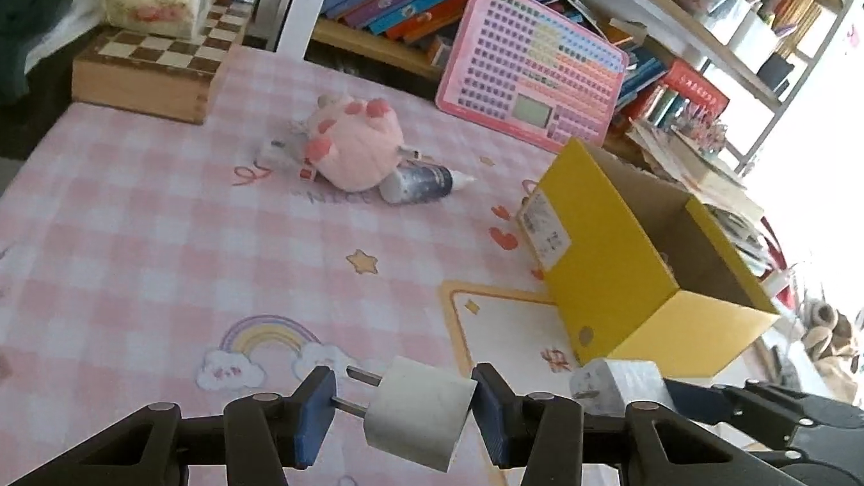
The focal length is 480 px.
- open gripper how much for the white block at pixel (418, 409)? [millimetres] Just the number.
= 26
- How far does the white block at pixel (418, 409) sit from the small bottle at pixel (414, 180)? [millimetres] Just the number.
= 331
